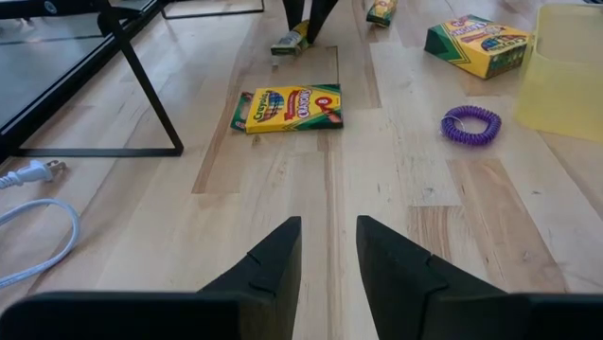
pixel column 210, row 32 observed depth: 52.3 cm
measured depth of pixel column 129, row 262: 22.4 cm
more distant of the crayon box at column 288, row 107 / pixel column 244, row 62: pixel column 244, row 62
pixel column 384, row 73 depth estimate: 37.0 cm
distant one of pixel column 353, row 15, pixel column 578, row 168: pixel column 353, row 15
